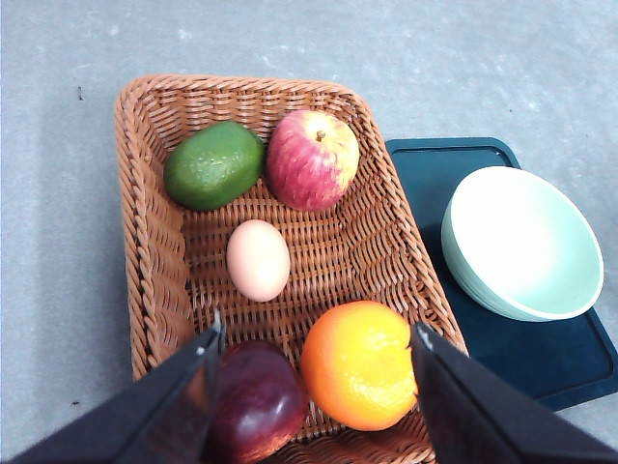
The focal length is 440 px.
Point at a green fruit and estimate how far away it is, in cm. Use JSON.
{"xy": [214, 164], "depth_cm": 30.6}
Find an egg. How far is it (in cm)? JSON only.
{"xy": [258, 259], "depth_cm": 29.6}
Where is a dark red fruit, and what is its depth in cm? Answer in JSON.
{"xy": [256, 400], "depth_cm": 23.1}
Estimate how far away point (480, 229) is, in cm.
41.8
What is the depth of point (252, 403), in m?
0.23
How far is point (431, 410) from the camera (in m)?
0.11
